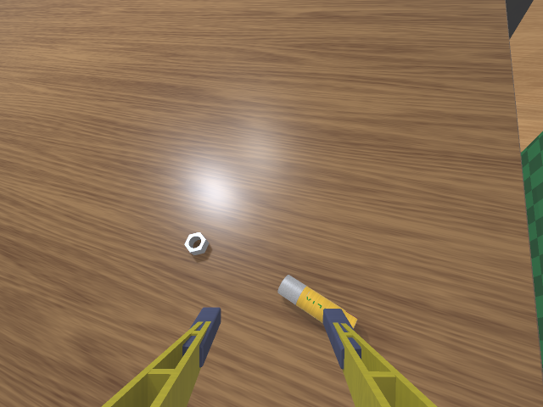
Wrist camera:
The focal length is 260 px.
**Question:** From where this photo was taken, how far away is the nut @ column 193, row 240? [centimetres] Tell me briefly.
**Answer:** That's 27.2 centimetres.

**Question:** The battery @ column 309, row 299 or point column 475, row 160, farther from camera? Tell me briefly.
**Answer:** Point column 475, row 160 is the farther one.

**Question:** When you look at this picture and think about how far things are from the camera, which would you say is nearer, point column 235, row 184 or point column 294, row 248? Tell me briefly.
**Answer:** Point column 294, row 248 is the nearer one.

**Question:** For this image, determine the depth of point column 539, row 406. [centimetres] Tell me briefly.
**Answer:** The depth is 17.6 centimetres.

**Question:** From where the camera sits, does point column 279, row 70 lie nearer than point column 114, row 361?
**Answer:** no

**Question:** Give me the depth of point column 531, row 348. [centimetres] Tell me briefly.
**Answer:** The depth is 19.2 centimetres.

